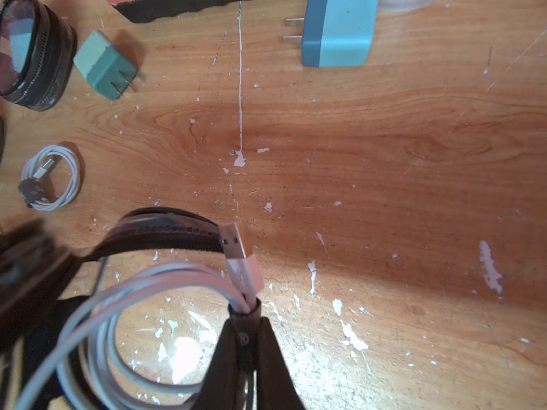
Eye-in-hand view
1. how far is the bluer plug at pixel (338, 35) from the teal plug at pixel (104, 66) in real life
A rough figure will do.
20 centimetres.
2. I want the one farther from the camera, the teal plug at pixel (104, 66) or the bluer plug at pixel (338, 35).
The teal plug.
3. Is the distance from the camera to point (239, 55) smaller than the distance from the camera to point (398, 239)?
Nope.
